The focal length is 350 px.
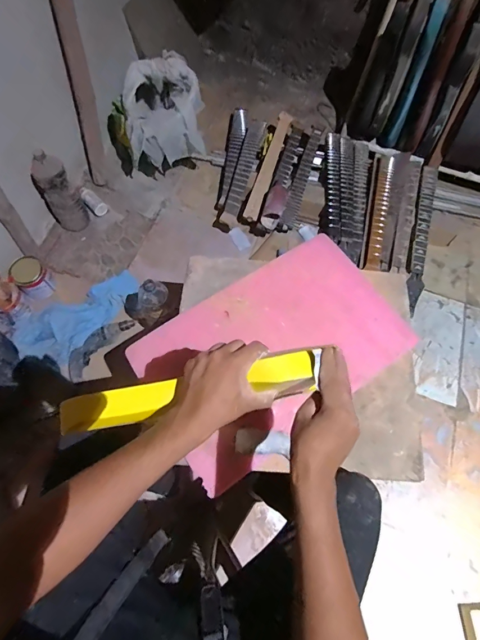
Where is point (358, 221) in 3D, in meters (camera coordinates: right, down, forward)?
(0.435, -0.359, 1.276)

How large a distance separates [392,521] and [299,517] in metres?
0.788

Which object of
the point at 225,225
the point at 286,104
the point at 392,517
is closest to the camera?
the point at 392,517

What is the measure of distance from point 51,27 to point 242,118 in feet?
2.523

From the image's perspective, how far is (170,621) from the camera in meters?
0.435

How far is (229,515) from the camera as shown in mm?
952

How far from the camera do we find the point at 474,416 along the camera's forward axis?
42.95 inches

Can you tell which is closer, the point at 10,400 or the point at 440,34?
the point at 10,400

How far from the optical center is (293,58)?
5.267ft

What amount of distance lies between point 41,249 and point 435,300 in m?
1.426

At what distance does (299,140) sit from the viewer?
1.380 m

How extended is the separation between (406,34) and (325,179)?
19.40 inches

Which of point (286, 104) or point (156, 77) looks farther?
point (286, 104)

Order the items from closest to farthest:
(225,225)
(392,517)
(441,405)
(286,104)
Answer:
(392,517) < (441,405) < (225,225) < (286,104)

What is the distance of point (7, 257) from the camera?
41.77 inches

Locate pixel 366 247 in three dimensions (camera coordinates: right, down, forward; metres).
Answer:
(0.448, -0.257, 1.231)

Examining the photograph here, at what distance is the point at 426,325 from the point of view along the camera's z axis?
1234mm

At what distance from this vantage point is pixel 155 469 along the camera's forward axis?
0.380 m

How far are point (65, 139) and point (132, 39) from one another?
492mm

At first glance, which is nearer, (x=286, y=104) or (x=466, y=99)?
(x=466, y=99)

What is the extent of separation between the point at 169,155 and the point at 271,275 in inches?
30.78

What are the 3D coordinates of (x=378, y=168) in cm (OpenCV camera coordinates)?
(53.3, -58.1, 134.2)

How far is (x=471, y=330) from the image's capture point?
1.201 meters
